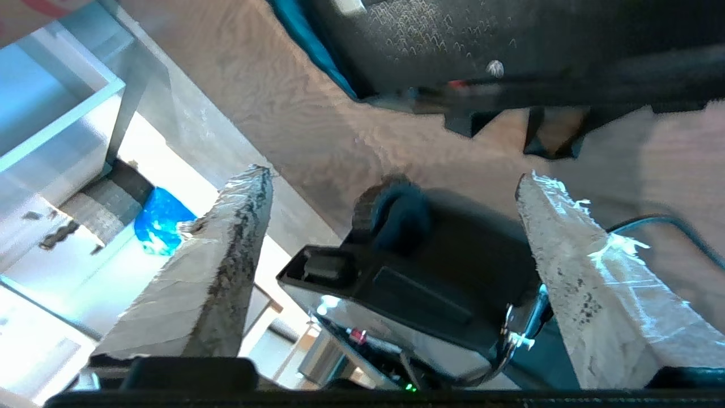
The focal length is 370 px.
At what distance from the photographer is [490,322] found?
43.3 centimetres

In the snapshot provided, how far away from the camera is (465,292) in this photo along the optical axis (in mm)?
466

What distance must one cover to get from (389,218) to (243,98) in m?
0.372

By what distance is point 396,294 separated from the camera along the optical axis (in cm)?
46.1

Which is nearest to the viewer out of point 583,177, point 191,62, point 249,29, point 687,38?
point 687,38

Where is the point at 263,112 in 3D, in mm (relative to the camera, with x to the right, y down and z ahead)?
(-191, -181, 706)

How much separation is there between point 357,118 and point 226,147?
49.3 centimetres

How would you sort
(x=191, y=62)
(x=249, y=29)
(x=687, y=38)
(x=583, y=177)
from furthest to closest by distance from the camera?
(x=191, y=62) → (x=249, y=29) → (x=583, y=177) → (x=687, y=38)

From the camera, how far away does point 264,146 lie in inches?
31.82

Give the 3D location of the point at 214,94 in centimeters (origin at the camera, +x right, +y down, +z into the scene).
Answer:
(-31.0, -23.3, 76.4)

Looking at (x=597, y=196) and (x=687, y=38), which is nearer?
(x=687, y=38)

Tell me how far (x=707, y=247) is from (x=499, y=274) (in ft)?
0.750

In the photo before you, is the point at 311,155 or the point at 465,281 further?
the point at 311,155

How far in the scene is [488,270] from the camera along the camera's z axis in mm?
519

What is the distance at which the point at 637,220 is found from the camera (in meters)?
0.413

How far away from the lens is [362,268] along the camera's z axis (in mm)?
501

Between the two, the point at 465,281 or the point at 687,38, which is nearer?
the point at 687,38

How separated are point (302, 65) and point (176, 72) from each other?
39.1cm

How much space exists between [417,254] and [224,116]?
1.737ft

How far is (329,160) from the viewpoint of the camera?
70.3cm

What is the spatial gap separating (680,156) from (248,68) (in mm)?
605

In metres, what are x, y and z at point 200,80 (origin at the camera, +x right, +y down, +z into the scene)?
(-0.333, -0.259, 0.749)

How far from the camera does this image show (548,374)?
0.424m
